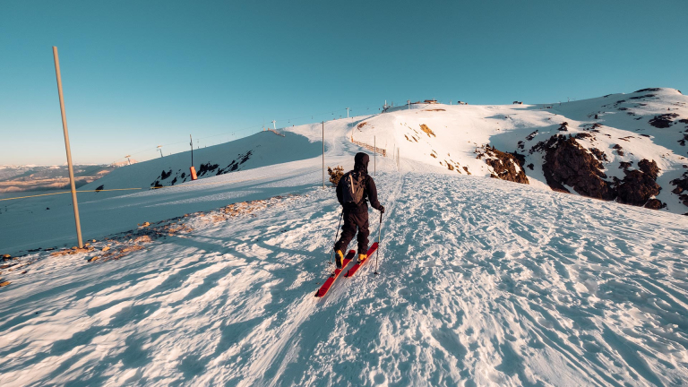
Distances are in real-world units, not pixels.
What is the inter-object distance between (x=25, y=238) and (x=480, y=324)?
44.6 ft

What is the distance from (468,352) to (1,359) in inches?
206

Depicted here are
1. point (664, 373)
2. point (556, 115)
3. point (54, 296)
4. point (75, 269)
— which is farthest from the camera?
point (556, 115)

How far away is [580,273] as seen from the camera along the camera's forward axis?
4.22 metres

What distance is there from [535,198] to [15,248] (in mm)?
17817

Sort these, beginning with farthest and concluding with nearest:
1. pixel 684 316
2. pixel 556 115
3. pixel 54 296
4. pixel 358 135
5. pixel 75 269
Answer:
pixel 556 115 > pixel 358 135 > pixel 75 269 > pixel 54 296 > pixel 684 316

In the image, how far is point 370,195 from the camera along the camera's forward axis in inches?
184

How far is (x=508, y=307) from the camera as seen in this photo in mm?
3510

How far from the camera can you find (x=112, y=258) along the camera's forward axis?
533 cm

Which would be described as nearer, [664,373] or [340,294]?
[664,373]

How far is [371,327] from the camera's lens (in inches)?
129

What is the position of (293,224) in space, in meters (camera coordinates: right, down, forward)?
(-1.61, 0.99, 7.49)

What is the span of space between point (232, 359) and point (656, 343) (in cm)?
503

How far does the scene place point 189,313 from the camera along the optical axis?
11.8ft

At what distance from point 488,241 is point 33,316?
829 centimetres

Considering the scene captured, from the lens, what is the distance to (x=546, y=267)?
4473 mm

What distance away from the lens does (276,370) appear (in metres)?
2.73

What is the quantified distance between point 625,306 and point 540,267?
119 cm

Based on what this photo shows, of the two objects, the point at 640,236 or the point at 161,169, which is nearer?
the point at 640,236

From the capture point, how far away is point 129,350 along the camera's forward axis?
286 centimetres

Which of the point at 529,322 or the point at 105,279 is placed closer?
the point at 529,322

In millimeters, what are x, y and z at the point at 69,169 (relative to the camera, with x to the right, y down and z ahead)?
(-6880, -595, 5883)

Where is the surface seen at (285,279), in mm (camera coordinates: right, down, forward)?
(-1145, 1687, 4582)
